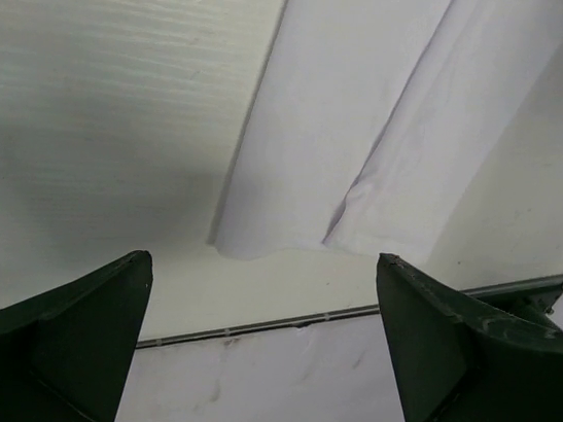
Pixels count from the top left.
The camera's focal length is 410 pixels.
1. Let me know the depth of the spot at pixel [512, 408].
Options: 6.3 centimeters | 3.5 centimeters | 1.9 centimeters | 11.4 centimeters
6.3 centimeters
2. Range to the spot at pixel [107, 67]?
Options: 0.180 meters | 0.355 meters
0.180 meters
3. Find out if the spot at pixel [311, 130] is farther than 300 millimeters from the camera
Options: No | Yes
No
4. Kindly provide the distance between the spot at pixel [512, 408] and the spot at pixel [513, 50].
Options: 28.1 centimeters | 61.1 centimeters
28.1 centimeters
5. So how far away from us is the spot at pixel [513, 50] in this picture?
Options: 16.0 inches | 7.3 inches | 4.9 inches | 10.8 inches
10.8 inches
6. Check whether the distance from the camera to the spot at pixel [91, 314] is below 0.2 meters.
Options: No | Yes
Yes
